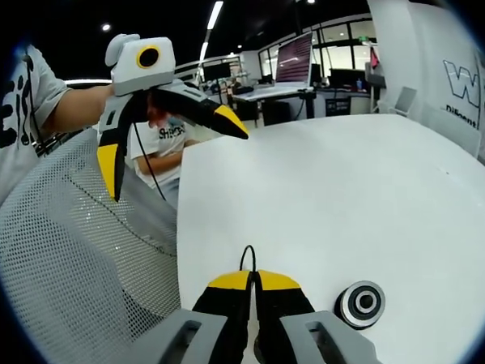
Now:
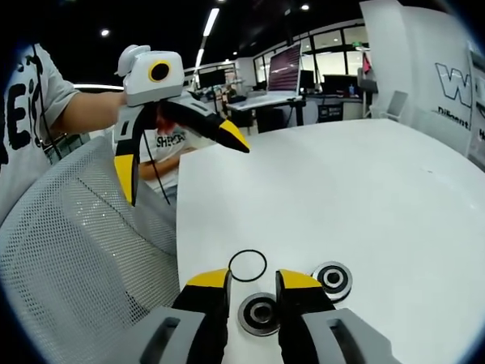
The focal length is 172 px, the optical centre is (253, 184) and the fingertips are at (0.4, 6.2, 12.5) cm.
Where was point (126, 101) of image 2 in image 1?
[114, 91]
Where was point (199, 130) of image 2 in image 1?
[193, 117]
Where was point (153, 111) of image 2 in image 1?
[143, 100]
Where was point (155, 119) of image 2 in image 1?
[146, 110]
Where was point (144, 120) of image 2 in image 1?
[133, 110]
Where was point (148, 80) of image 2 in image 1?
[136, 67]
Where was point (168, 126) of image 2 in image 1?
[161, 116]
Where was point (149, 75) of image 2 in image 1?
[137, 62]
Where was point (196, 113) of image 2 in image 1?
[189, 100]
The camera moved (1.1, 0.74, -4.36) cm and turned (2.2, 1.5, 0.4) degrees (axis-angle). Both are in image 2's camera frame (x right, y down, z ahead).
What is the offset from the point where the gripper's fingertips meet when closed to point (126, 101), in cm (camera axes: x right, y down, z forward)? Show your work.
Match in image 1: (114, 91)
Lens distortion: too large to triangulate
Estimated depth ≈ 14.5 cm
Right of the camera ≈ -15.2 cm
Down from the camera ≈ -9.9 cm
Offset = (right, down, depth) − fingertips = (-15.2, -9.9, 14.5) − (0.4, 6.2, 12.5) = (-15.6, -16.1, 2.0) cm
Would the fingertips close on that exact spot? no
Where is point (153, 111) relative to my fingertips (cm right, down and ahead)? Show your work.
Match in image 1: (143, 100)
Lens distortion: too large to triangulate
Estimated depth ≈ 18.9 cm
Right of the camera ≈ -13.6 cm
Down from the camera ≈ -10.0 cm
Offset = (right, down, depth) − fingertips = (-13.6, -10.0, 18.9) − (0.4, 6.2, 12.5) = (-14.0, -16.2, 6.4) cm
Would the fingertips close on that exact spot? no
